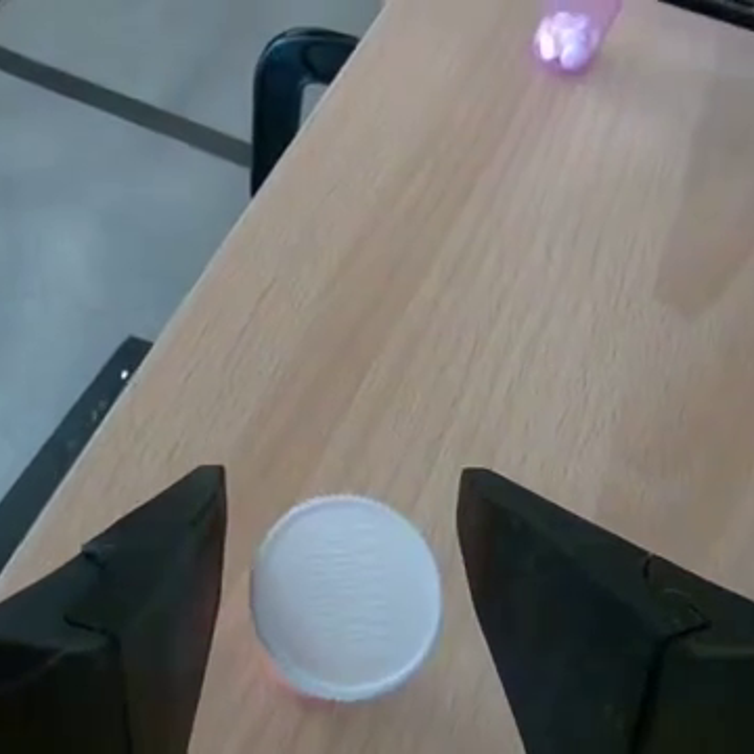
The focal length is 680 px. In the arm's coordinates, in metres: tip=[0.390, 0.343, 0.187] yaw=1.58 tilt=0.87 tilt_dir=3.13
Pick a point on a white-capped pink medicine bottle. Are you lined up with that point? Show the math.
White-capped pink medicine bottle: pixel (344, 597)
Spot straight below the gripper: (336, 571)
Offset right in the image ≈ -0.003 m
Offset up in the image ≈ -0.018 m
Image right, in the arm's axes = (cos(yaw), sin(yaw)) = (cos(1.58), sin(1.58)) = (-0.009, 1.000)
Image up, in the arm's axes = (-sin(yaw), cos(yaw)) = (-1.000, -0.009)
Move = offset right × image right + offset up × image up = -0.003 × (-0.009, 1.000) + (-0.018) × (-1.000, -0.009) = (0.018, -0.003) m
Target = tip + move = (0.390, 0.343) + (0.018, -0.003) = (0.408, 0.340) m
Length of the move = √(0.018² + (-0.003)²) = 0.018 m
Lined up (within 0.02 m)? 0.018 < 0.02, so yes
